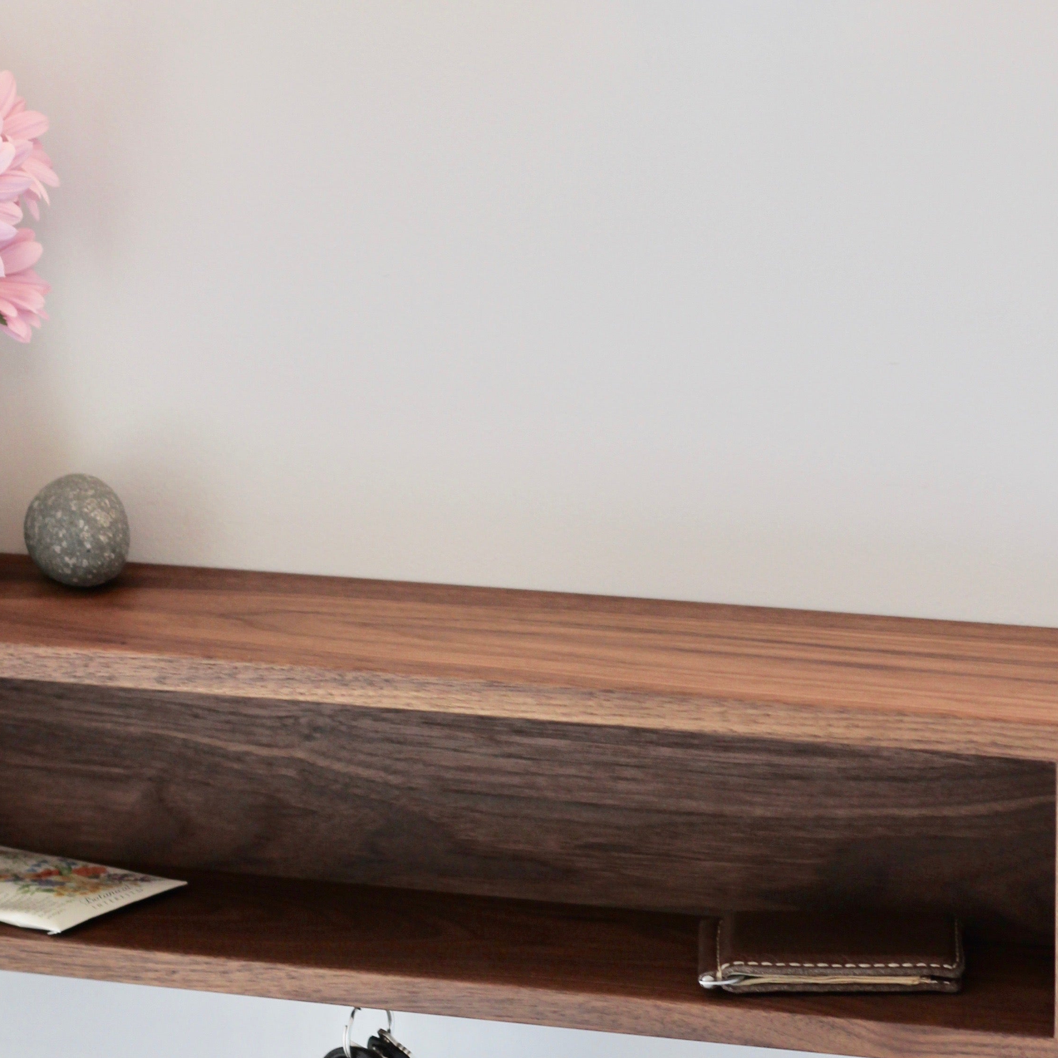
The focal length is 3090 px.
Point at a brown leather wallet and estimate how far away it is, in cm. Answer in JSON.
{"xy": [828, 951], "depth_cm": 122.4}
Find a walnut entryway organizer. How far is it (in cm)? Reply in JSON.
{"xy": [449, 795], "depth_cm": 136.3}
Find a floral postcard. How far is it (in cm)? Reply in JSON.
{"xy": [17, 885], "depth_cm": 134.4}
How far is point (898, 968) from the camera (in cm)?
121.3
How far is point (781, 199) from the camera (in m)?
1.282
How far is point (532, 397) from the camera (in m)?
1.337
